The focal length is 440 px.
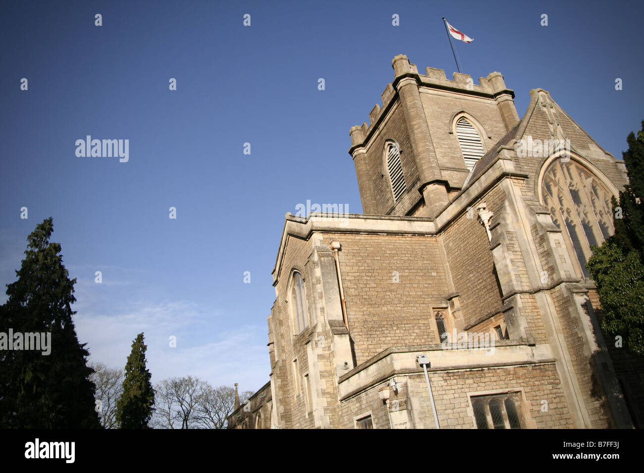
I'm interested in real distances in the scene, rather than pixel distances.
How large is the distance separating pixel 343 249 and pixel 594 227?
9.84 meters

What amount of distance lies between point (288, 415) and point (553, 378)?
1155 cm

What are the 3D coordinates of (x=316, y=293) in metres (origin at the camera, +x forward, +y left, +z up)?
(17.17, 0.22, -2.19)

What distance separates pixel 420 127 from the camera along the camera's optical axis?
2461 cm

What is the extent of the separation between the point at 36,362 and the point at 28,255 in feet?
19.8

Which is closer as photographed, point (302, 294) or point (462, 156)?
point (302, 294)

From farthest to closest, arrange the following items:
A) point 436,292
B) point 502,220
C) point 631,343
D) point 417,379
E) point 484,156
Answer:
1. point 484,156
2. point 436,292
3. point 502,220
4. point 417,379
5. point 631,343

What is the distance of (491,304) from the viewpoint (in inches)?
659

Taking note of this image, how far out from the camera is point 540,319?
47.5 feet

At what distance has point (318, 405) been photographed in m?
15.8

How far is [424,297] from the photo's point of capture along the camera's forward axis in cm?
1858

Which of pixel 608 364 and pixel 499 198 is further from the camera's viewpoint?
pixel 499 198

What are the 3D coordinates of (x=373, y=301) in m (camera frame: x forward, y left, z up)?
(17.67, -2.04, -2.57)

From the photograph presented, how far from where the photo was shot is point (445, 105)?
2667cm

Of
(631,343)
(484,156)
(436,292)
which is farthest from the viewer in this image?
(484,156)

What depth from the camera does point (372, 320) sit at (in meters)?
17.3

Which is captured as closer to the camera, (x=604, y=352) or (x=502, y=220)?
(x=604, y=352)

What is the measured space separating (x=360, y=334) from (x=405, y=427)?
560cm

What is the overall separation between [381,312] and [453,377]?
5.14m

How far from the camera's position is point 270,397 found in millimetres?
24453

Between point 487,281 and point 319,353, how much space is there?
6.93m

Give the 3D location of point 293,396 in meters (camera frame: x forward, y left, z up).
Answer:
(20.08, 1.29, -7.23)

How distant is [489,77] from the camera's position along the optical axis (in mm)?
29312
